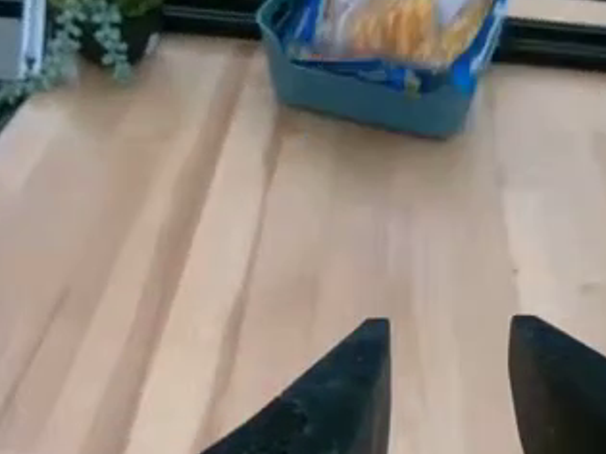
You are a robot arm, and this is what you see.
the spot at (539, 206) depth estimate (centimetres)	48.2
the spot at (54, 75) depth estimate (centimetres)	59.2
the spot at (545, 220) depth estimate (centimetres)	47.1
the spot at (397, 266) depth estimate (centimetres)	43.7
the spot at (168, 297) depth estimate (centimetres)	41.8
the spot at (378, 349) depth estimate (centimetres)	8.9
